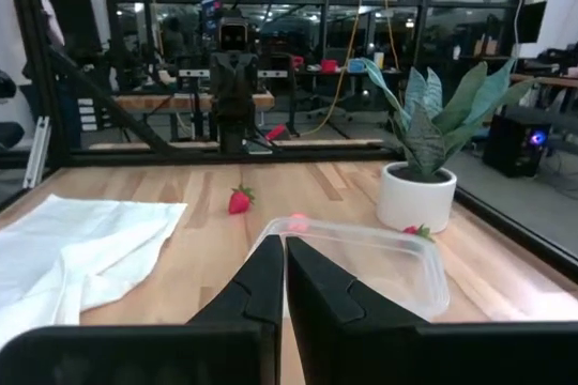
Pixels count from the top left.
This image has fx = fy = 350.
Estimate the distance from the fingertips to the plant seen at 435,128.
0.39m.
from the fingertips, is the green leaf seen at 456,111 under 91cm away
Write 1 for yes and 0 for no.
1
